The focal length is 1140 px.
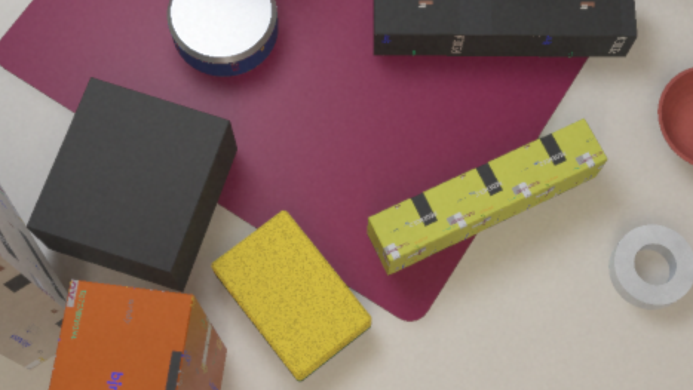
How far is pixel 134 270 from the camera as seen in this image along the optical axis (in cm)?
83.0

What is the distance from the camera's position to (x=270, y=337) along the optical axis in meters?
0.82

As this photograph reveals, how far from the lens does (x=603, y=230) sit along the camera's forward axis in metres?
0.87

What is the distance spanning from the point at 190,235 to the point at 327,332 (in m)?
0.12

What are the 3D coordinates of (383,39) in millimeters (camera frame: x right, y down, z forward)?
(29, -121, 880)

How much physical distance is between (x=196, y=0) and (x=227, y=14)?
27 mm

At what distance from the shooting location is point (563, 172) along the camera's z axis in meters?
0.83

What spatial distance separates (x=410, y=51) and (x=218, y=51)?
15.1cm

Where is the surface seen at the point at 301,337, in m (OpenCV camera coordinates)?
(-0.032, 0.102, 0.818)

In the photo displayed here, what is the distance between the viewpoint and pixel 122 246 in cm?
79.7

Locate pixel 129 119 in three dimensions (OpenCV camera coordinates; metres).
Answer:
(-0.156, -0.055, 0.825)

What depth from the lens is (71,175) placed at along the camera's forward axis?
81.2 centimetres

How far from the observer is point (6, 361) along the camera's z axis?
0.84 meters

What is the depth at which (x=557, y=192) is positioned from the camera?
33.97 inches

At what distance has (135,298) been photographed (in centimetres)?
65.5
